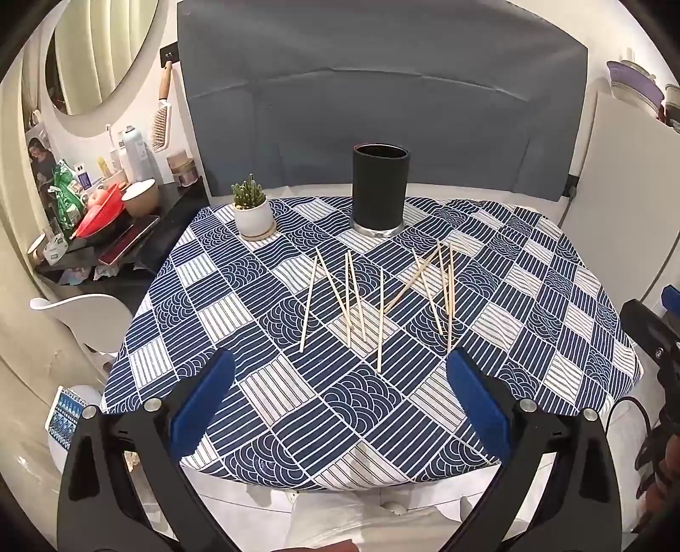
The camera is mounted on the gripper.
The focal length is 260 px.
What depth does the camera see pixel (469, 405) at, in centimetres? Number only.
8

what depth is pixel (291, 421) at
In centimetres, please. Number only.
26

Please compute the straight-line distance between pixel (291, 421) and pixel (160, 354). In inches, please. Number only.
9

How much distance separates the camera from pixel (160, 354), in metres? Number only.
0.32

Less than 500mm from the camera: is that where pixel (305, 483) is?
yep

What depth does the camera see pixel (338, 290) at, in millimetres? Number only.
408

